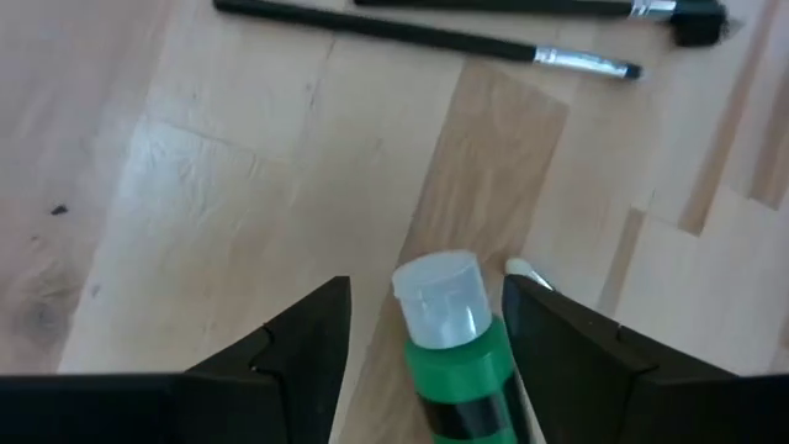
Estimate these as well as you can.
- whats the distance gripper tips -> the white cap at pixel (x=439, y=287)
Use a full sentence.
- Right now, the white cap at pixel (x=439, y=287) is 3mm from the gripper tips.
